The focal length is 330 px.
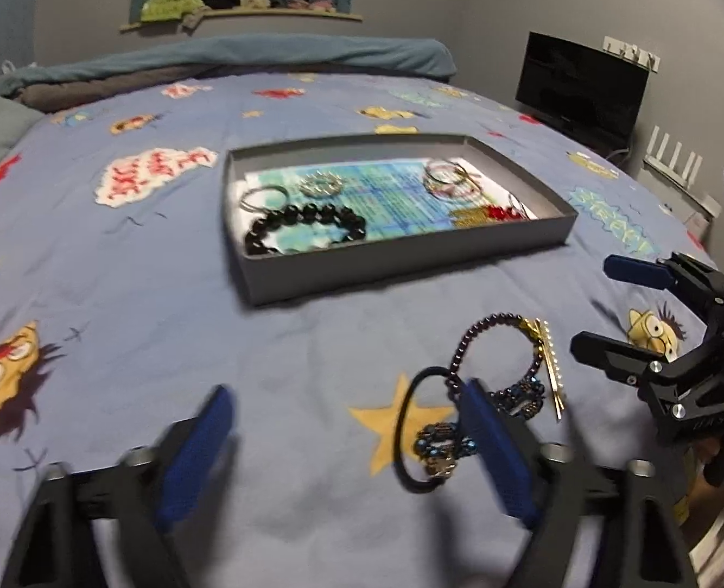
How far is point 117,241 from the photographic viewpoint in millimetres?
219

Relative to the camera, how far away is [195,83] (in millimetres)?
754

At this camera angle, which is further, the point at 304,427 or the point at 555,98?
the point at 555,98

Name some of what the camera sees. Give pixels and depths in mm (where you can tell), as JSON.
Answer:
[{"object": "beaded charm", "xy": [430, 437], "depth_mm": 145}, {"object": "grey shallow box", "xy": [403, 261], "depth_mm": 214}, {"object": "pearl hair clip", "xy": [552, 372], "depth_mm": 174}, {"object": "blue cartoon-print sheet", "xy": [132, 294], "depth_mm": 185}, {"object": "dark purple bead bracelet", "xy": [495, 353]}, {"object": "black bead bracelet", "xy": [305, 226]}]

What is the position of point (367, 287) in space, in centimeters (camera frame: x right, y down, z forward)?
(0.3, -0.4, 21.1)

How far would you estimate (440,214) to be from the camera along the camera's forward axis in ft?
0.96

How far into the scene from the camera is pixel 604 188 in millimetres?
465

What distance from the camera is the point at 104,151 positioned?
0.36 metres

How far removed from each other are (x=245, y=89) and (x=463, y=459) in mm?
881

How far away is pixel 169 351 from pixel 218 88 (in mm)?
833

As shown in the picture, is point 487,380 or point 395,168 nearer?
point 487,380

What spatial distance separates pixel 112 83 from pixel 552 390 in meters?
1.25

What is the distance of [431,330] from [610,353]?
0.10 m

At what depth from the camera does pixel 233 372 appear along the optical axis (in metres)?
0.16

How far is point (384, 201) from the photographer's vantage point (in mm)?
298

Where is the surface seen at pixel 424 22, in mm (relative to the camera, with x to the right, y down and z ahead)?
(500, -2062, 1891)

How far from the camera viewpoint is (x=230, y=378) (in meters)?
0.15

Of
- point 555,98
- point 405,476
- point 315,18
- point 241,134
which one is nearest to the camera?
point 405,476
